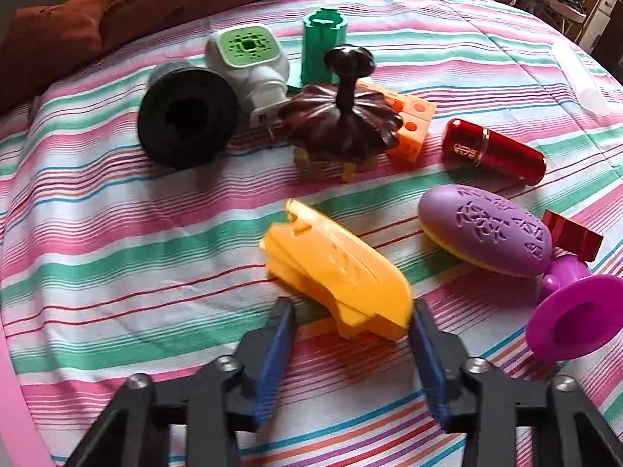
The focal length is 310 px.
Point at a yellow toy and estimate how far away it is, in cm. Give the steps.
Pixel: (337, 269)
Endpoints: (269, 226), (407, 329)
Span in pixels = sqrt((407 - 269)^2 + (329 - 226)^2) = 172 px
Physical span: about 6.7 cm
Distance = focal length * physical span / span in pixels = 310 * 6.7 / 172 = 12.1 cm
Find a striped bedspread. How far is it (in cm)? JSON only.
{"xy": [101, 264], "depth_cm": 12.0}
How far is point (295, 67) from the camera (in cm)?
22.0
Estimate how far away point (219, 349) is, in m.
0.112
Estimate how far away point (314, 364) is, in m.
0.115
